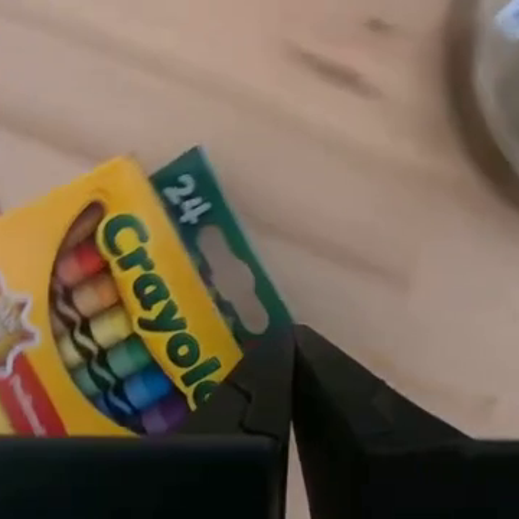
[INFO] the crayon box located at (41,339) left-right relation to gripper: left
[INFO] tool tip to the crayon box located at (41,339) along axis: 1.0 centimetres
